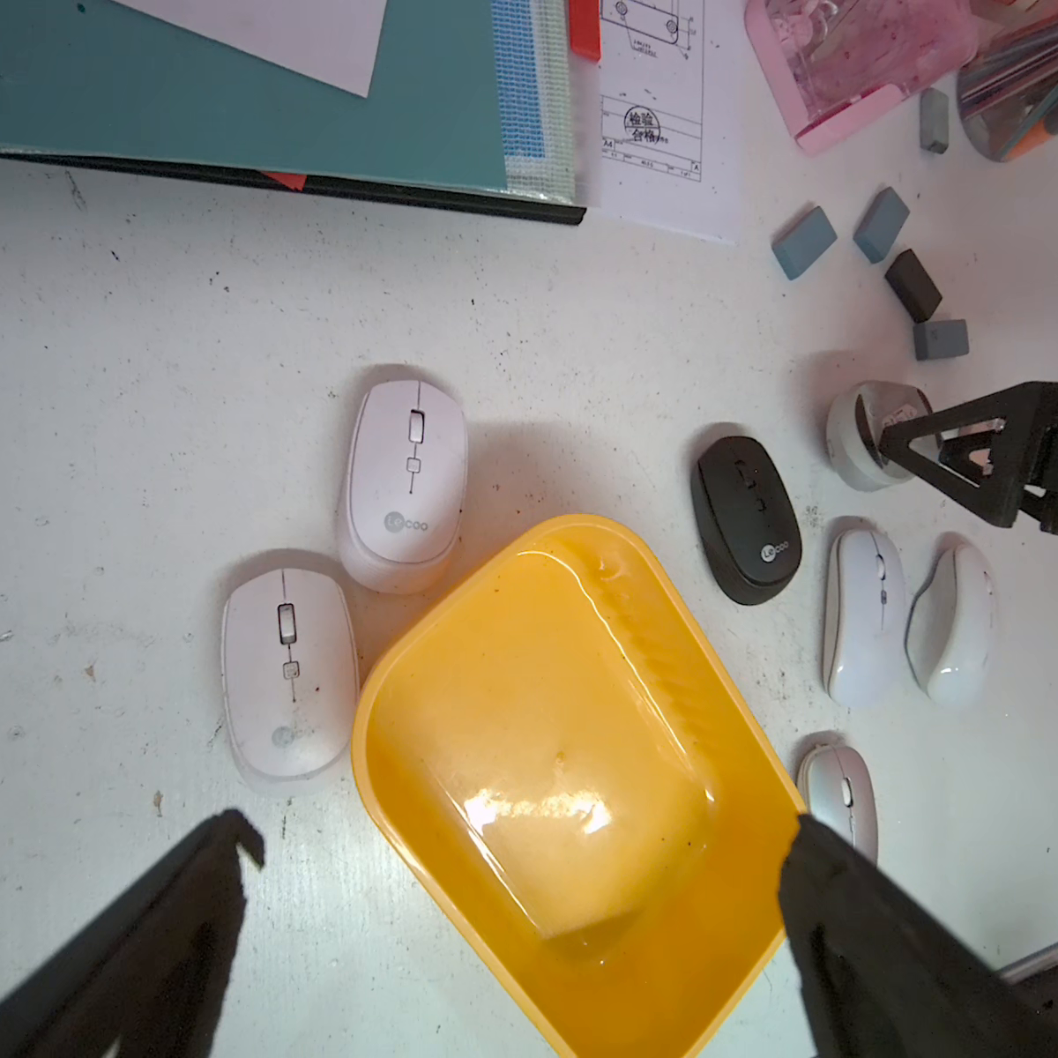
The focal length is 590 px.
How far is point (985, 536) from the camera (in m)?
0.47
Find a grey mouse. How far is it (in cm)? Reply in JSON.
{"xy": [834, 780], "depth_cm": 38.7}
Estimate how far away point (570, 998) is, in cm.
31.1
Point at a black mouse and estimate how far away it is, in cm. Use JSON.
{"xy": [746, 516], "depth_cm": 35.4}
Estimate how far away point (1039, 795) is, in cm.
48.1
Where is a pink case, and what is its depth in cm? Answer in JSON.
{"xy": [845, 56], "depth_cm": 39.9}
